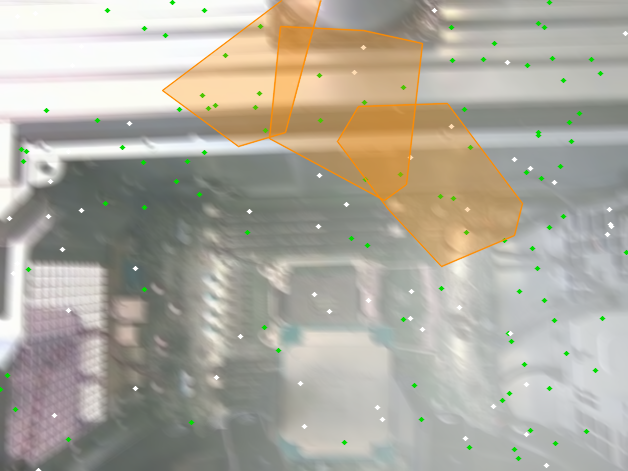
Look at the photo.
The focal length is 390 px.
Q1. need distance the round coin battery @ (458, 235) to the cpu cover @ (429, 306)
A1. 63 mm

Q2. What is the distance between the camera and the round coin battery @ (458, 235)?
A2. 318 mm

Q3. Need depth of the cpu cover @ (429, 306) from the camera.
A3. 320 mm

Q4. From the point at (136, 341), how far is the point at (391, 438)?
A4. 221 mm

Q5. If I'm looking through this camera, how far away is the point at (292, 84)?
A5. 351 mm

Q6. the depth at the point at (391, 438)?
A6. 151 mm

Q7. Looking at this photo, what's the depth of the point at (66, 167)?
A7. 191 mm

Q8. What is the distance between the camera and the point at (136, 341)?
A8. 297 mm

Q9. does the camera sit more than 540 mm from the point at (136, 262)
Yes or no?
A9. No

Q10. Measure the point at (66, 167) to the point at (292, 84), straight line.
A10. 218 mm

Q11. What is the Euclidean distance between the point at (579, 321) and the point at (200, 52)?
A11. 365 mm

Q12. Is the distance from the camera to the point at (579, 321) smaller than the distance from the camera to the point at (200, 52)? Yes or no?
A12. Yes

